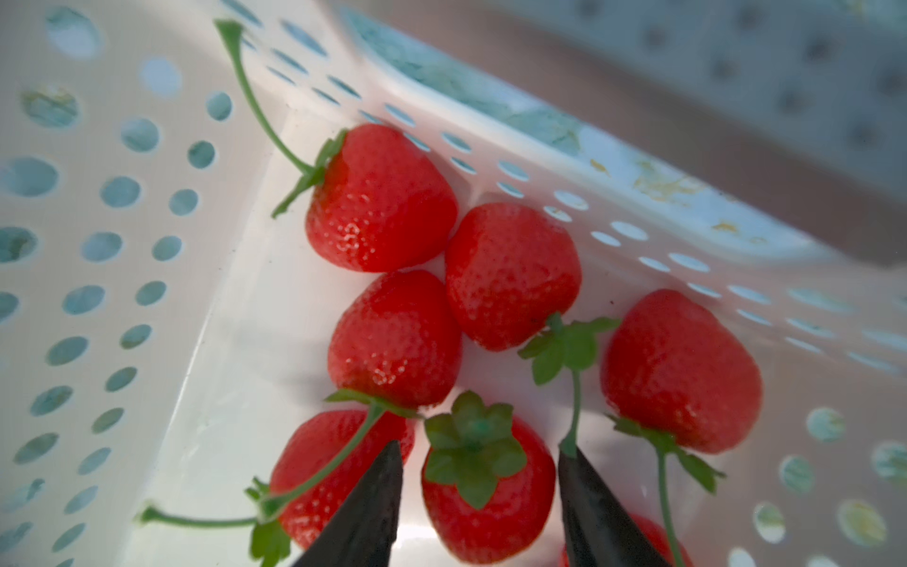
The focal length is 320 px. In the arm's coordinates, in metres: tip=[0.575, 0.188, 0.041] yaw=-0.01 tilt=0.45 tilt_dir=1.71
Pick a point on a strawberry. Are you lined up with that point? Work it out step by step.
Strawberry: at (491, 510)
Spot straight below the gripper: (472, 457)
Gap right in the image ≈ 0.005 m
Gap up in the image ≈ -0.005 m
Image right, in the arm's axes = (cos(yaw), sin(yaw)) = (cos(-0.01), sin(-0.01)) = (1.000, -0.010)
Image up, in the arm's axes = (-sin(yaw), cos(yaw)) = (0.010, 1.000)
Move = gap right * image right + gap up * image up = 0.005 * (1.000, -0.010) + (-0.005) * (0.010, 1.000) = (0.005, -0.005) m
Target = tip + move = (0.575, 0.188) + (0.005, -0.005) = (0.580, 0.183) m
Length of the move = sqrt(0.005^2 + (-0.005)^2) = 0.007 m
Lined up (within 0.02 m)? 0.007 < 0.02, so yes
